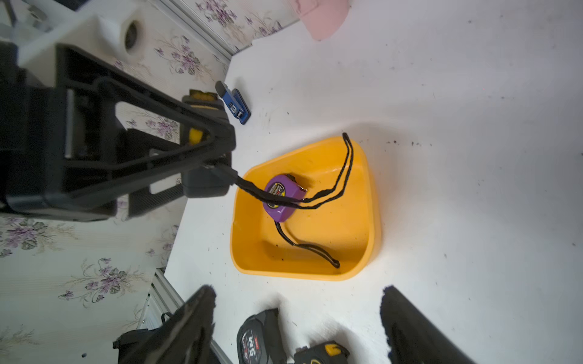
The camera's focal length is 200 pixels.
Q: The yellow button at <332, 350>: still ahead of the fingertips after they advance 20 cm in the direction they face?
A: no
Q: What planar nudge makes the fingers point straight at the black tape measure at <260, 346>? A rough figure will do.
A: left: 5 cm, down: 23 cm
Q: what in-plane offset gets the end effector aligned with the yellow button at <332, 350> in the wrist cam view
A rough figure will do.
A: right: 4 cm, down: 18 cm
Q: Given the gripper's current pointing direction, how far ahead of the fingertips is the black tape measure at <260, 346>? A rough figure will do.
A: 10 cm
